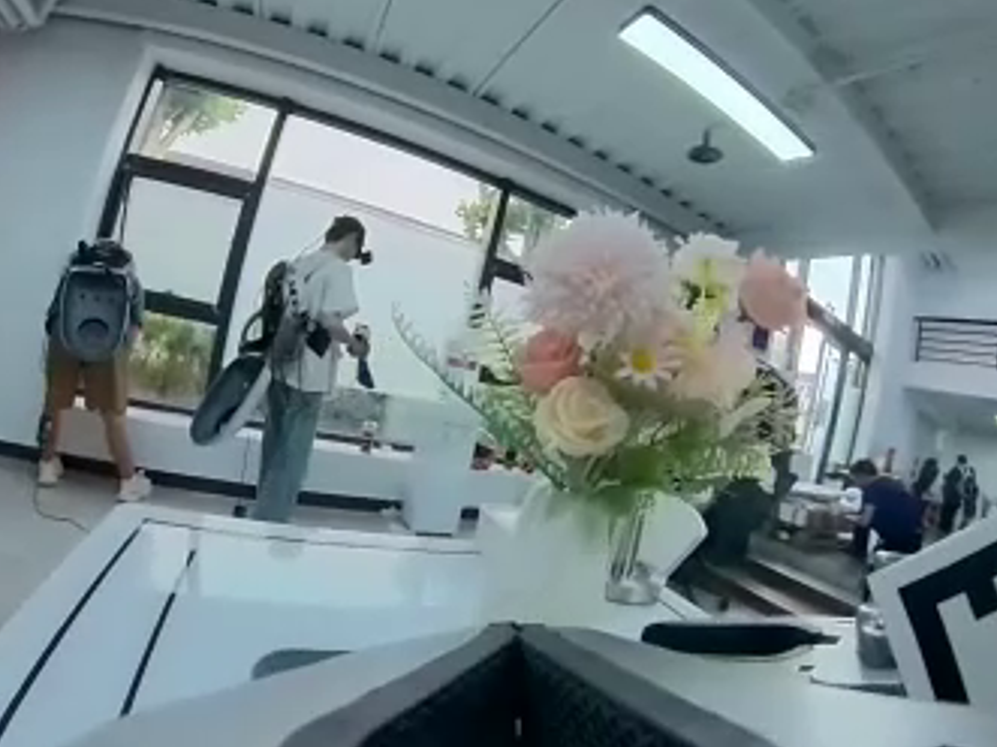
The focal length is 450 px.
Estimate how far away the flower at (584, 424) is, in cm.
20.9
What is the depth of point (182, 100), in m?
2.231
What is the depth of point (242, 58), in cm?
212.2
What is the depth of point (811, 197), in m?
2.807
